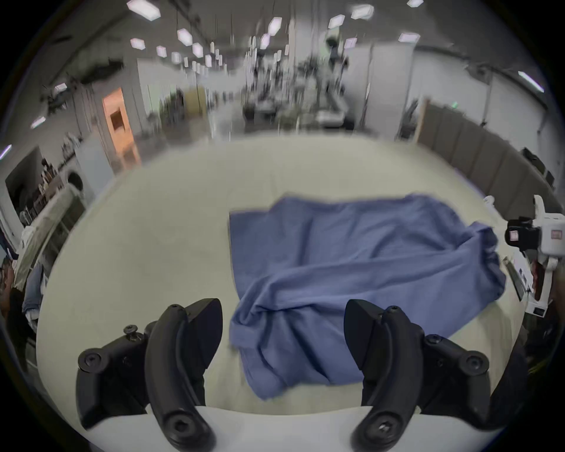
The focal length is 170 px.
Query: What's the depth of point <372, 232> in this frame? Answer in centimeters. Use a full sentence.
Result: From where the picture was taken, point <372, 232> is about 29 cm away.
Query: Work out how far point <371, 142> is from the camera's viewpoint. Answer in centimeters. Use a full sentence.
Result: The camera sees point <371, 142> at a depth of 82 cm.
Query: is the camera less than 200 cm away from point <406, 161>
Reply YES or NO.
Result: YES
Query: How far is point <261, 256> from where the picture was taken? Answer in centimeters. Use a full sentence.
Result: Seen from the camera, point <261, 256> lies at a depth of 26 cm.
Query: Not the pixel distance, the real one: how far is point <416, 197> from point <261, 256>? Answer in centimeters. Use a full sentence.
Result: Measured in 3D, the distance from point <416, 197> to point <261, 256> is 43 cm.
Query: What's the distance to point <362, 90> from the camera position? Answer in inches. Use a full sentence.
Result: Along the camera's viewing axis, point <362, 90> is 90 in out.
